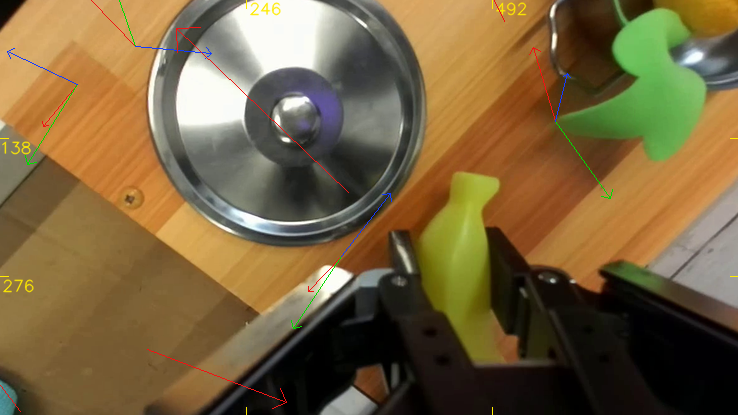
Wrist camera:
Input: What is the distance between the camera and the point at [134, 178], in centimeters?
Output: 16.6 centimetres.
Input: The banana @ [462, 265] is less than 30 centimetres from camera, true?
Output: yes
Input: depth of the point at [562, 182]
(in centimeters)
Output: I'd say 19.6 centimetres.
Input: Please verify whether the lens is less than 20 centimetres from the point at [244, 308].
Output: no
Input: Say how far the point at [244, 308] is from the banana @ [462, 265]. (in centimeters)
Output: About 18.1 centimetres, straight-line.
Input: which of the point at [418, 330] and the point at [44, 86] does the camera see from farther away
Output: The point at [44, 86], it's more distant.
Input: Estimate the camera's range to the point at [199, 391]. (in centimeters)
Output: I'd say 8.5 centimetres.
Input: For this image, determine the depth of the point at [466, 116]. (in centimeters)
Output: Around 18.1 centimetres.
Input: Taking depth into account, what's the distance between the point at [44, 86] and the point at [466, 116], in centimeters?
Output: Best guess: 14.8 centimetres.
